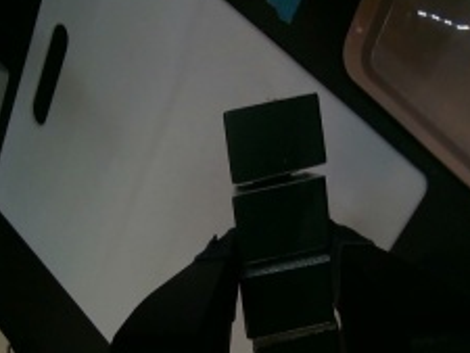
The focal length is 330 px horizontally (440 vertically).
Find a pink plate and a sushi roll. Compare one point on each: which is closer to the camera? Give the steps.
Pink plate: at (462, 65), depth ≈ 22.2 cm
Sushi roll: at (274, 166), depth ≈ 12.0 cm
Compare the depths: 12.0 < 22.2
Closer: sushi roll
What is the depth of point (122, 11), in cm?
31.3
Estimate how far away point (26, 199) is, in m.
0.38
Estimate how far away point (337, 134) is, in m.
0.25
